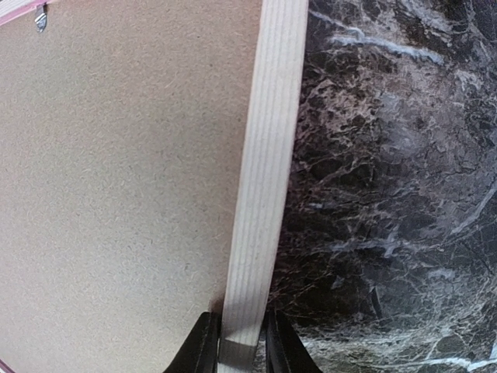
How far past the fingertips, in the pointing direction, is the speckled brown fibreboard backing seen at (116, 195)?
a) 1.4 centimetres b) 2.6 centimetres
b
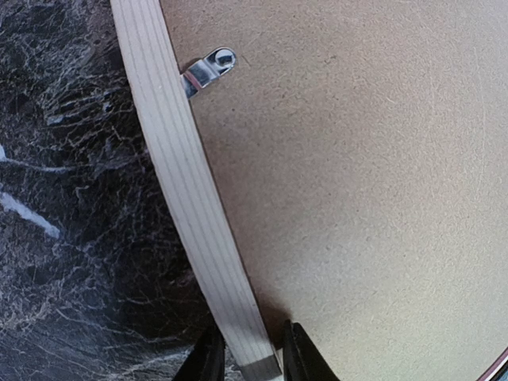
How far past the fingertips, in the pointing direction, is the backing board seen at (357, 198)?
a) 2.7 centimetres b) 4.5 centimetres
a
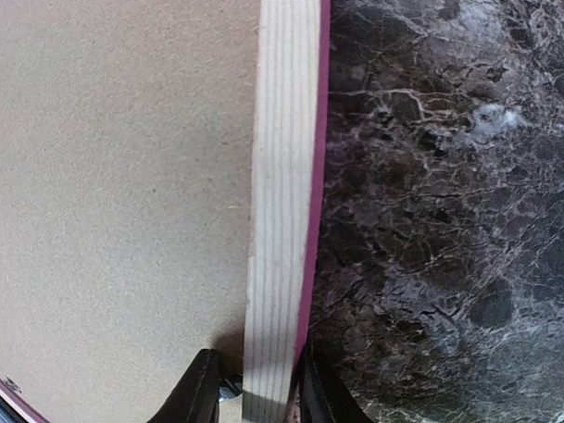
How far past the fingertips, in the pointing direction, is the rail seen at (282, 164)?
0.7 centimetres
